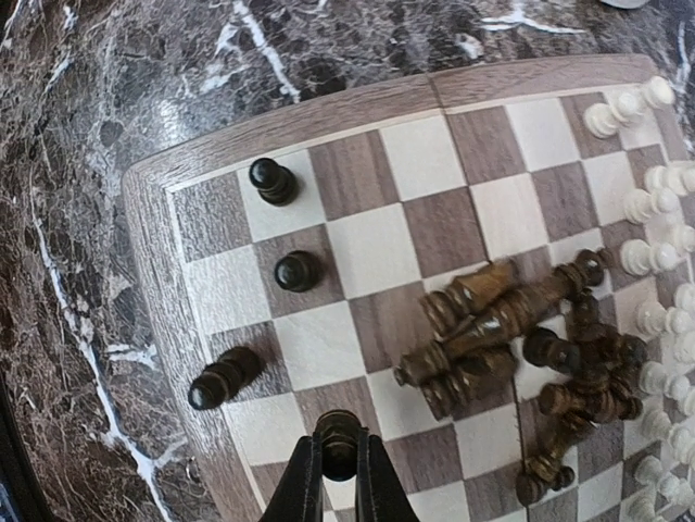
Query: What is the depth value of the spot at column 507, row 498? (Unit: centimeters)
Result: around 13.7 centimeters
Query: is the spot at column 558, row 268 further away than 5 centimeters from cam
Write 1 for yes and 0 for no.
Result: 1
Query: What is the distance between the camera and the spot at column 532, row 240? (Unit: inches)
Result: around 5.4 inches
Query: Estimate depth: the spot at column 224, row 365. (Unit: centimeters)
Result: around 11.9 centimeters
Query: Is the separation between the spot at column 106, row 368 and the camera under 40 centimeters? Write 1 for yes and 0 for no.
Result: 1
